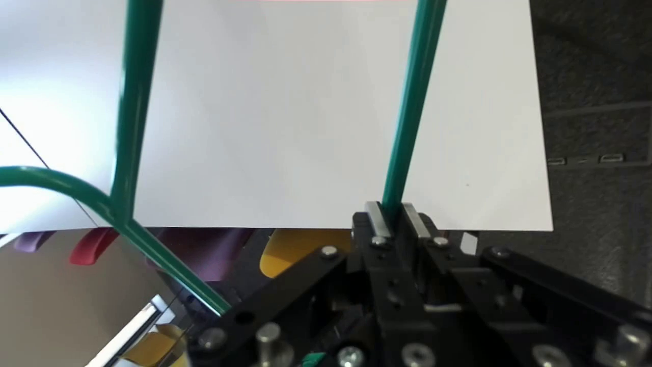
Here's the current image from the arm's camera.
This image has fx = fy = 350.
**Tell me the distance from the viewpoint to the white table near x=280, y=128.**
Depth: 0.652 m.

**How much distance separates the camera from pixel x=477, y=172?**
The camera is 0.524 m from pixel x=477, y=172.

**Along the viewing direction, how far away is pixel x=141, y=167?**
Its depth is about 0.963 m.

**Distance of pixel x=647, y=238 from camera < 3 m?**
Yes

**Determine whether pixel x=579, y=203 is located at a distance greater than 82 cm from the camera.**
Yes

